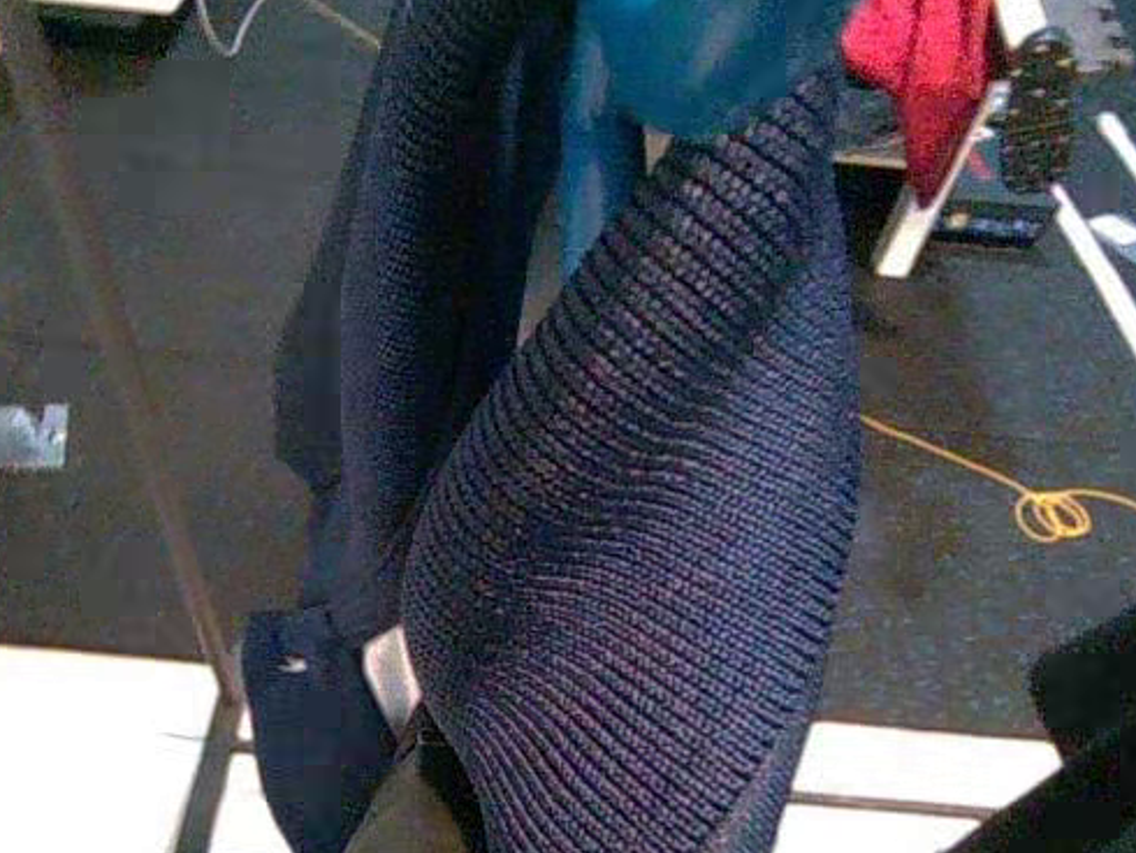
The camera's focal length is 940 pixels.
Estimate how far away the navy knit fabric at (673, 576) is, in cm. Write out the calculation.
Real span: about 3.1 cm
Endpoints: (419, 521), (831, 611)
Span in the image = sqrt((831 - 419)^2 + (611 - 521)^2) = 422 px
Depth = focal length * real span / span in the image = 940 * 3.1 / 422 = 6.9 cm
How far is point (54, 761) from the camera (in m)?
0.917
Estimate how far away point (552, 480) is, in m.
0.063
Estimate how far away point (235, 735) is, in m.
0.937
